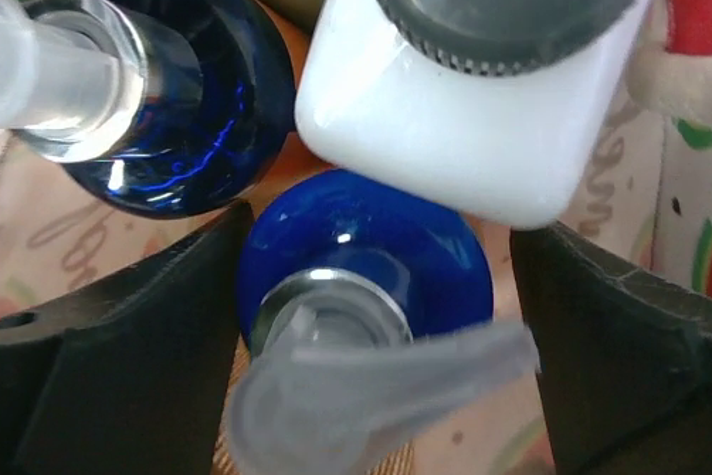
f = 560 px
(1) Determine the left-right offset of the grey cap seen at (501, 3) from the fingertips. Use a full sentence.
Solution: The left/right gap between the gripper fingers and the grey cap seen at (501, 3) measures 15 mm to the right.
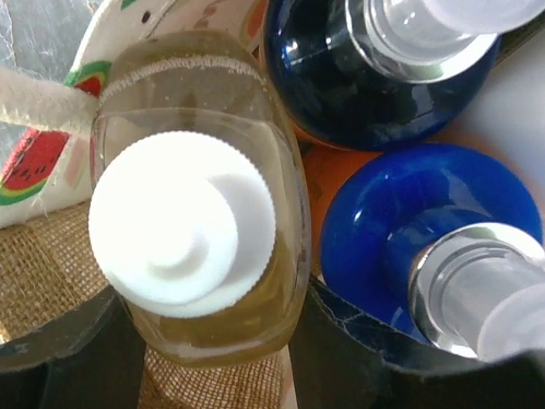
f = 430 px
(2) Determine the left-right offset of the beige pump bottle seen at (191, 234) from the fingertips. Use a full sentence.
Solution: The left/right gap between the gripper fingers and the beige pump bottle seen at (191, 234) measures 4 mm to the left.
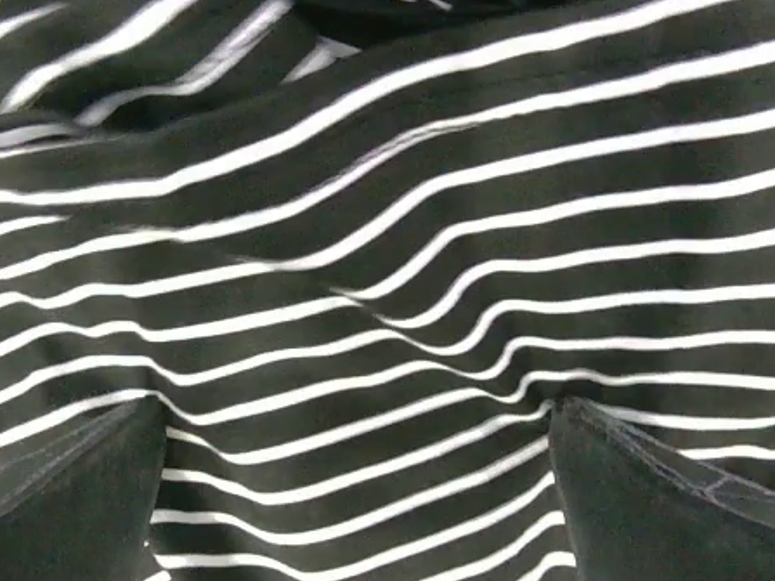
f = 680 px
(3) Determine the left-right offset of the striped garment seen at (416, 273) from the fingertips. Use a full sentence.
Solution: The left/right gap between the gripper fingers and the striped garment seen at (416, 273) measures 12 mm to the right.
